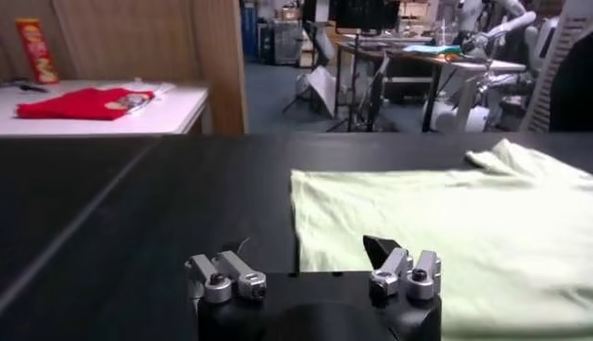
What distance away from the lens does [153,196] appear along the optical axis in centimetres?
44.1

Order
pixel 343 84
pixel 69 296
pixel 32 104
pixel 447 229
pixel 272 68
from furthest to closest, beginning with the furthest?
pixel 272 68, pixel 343 84, pixel 32 104, pixel 447 229, pixel 69 296

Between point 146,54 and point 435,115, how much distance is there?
2442 millimetres

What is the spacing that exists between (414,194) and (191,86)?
89.9cm

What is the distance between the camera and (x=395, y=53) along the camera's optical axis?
205.4cm

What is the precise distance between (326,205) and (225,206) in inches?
5.51

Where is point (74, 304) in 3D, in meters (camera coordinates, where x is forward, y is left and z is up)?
(0.278, 0.205, -0.123)

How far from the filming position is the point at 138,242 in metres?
0.35

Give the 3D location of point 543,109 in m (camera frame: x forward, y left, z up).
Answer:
(1.367, -1.119, 0.279)

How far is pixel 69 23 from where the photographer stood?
114.5 centimetres

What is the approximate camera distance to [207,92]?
104.2cm

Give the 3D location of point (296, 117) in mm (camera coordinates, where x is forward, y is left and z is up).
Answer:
(3315, 1, 588)

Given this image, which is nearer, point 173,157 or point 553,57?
point 173,157

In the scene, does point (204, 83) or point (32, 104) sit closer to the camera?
point (32, 104)

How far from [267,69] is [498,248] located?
18.846ft

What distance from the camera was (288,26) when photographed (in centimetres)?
596.6

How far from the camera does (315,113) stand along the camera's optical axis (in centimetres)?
341.4

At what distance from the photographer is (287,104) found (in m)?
3.74

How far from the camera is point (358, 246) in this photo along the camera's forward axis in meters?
0.35

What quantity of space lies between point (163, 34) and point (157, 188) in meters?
1.06

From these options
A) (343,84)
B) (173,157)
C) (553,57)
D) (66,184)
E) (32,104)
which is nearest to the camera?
(66,184)

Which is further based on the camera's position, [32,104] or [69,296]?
[32,104]

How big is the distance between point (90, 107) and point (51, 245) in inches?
21.08
